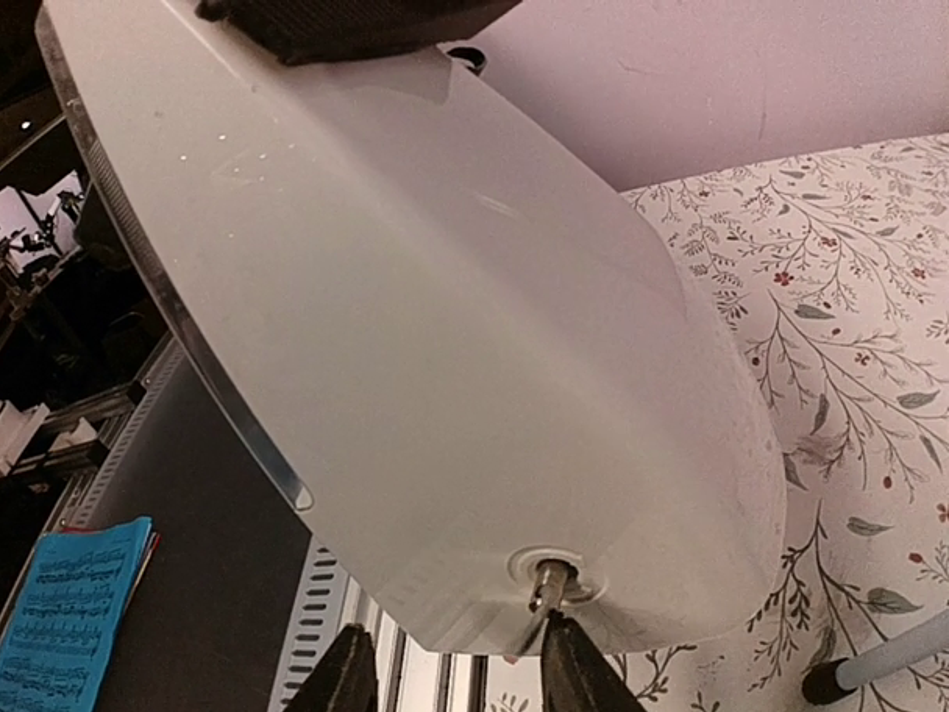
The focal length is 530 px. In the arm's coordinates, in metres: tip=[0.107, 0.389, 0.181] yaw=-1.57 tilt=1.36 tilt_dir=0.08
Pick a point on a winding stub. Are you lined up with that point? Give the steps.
Winding stub: pixel (548, 581)
Going straight down, the gripper lands: below the picture
Error right in the picture: about 0.018 m
Error up in the picture: about 0.011 m
Picture right, in the arm's axes = (cos(yaw), sin(yaw)) = (cos(-1.57), sin(-1.57)) = (0.001, -1.000)
Picture up, in the arm's axes = (-sin(yaw), cos(yaw)) = (1.000, 0.001)
Move = error right * picture right + error up * picture up = 0.018 * (0.001, -1.000) + 0.011 * (1.000, 0.001) = (0.011, -0.018) m
Goal = tip + move = (0.107, 0.389) + (0.011, -0.018) = (0.118, 0.371) m
Length of the move = sqrt(0.011^2 + (-0.018)^2) = 0.021 m
Lined up (within 0.02 m)? 0.021 >= 0.02, so no
